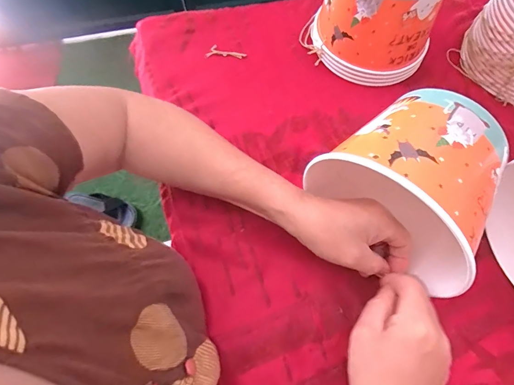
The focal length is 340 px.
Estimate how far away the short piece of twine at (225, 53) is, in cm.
48.5
